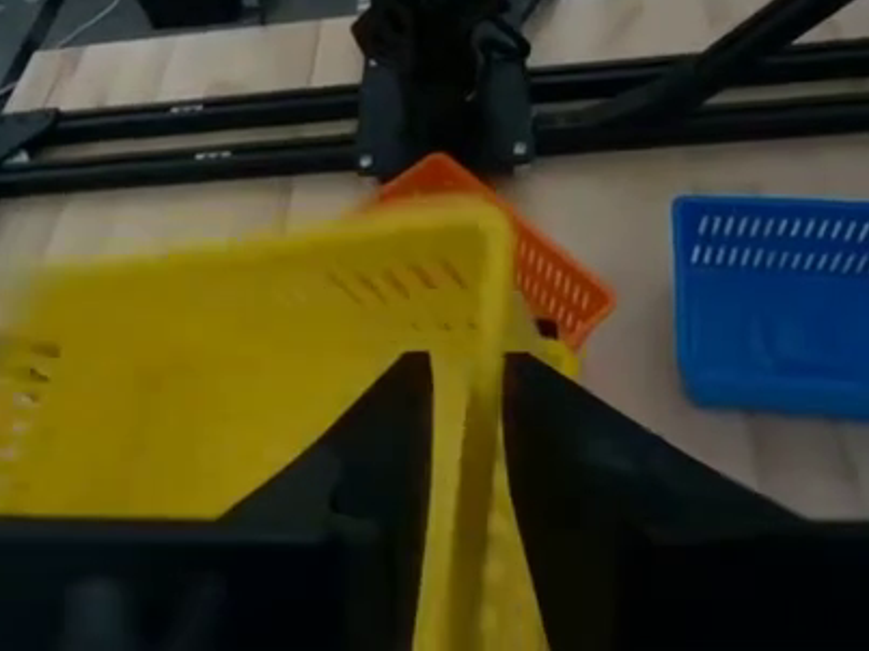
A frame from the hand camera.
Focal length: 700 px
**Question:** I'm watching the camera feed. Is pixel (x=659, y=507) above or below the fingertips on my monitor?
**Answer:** below

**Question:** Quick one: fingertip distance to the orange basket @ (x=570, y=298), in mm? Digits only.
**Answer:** 288

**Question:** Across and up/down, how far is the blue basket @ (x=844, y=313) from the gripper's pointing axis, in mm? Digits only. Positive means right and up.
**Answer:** (233, -103)

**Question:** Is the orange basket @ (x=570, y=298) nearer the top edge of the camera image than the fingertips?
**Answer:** yes

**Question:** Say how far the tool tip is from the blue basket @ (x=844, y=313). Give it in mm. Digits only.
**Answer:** 369

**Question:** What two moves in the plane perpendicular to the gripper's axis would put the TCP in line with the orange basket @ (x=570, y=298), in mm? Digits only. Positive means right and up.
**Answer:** (75, -92)

